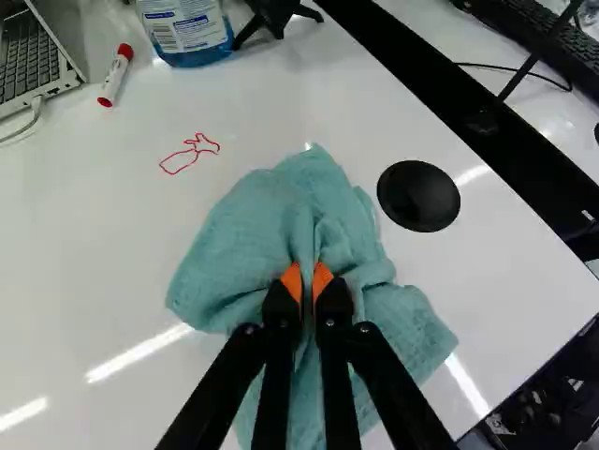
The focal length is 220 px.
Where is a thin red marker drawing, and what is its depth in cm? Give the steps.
Position in the image: (183, 158)
Edge pixels: (160, 165), (212, 141)
Apparent size = √((212 − 160)² + (165 − 141)²) = 57 px
Real size ≈ 6.7 cm
Depth = focal length × real size / apparent size = 220 × 6.7 / 57 = 25.9 cm
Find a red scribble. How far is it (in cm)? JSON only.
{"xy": [200, 136], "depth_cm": 27.9}
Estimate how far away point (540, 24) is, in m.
0.309
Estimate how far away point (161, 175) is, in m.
0.258
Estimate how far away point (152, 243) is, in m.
0.228
